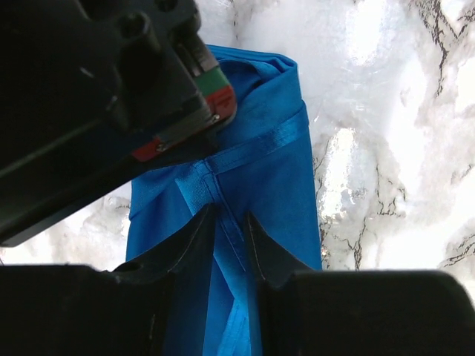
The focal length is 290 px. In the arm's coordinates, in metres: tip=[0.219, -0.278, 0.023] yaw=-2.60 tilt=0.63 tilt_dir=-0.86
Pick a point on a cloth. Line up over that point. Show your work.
Cloth: at (260, 173)
Spot straight below the gripper: (227, 218)
Gap right in the image: about 0.017 m
Gap up in the image: about 0.025 m
Image right, in the arm's axes = (cos(yaw), sin(yaw)) = (cos(-2.60), sin(-2.60)) = (-0.857, -0.516)
Image up, in the arm's axes = (-sin(yaw), cos(yaw)) = (0.516, -0.857)
Move = gap right * image right + gap up * image up = 0.017 * (-0.857, -0.516) + 0.025 * (0.516, -0.857) = (-0.002, -0.030) m
New position = tip + move = (0.219, -0.278) + (-0.002, -0.030) = (0.217, -0.308) m
Length of the move = sqrt((-0.002)^2 + (-0.030)^2) = 0.030 m
Lined up before moving (within 0.02 m)? 0.030 >= 0.02, so no
